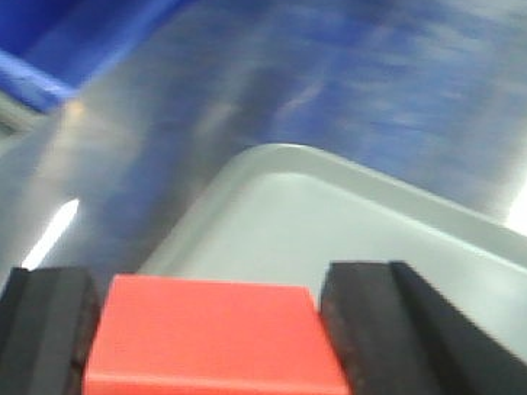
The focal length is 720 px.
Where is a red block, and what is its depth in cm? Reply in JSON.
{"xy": [211, 384], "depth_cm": 9.0}
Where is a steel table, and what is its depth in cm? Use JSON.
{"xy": [382, 42], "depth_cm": 49.9}
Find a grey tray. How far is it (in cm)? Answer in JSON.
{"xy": [440, 247], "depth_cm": 36.8}
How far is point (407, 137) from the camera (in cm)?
42.9
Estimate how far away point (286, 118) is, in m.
0.455
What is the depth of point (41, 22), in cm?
136.2
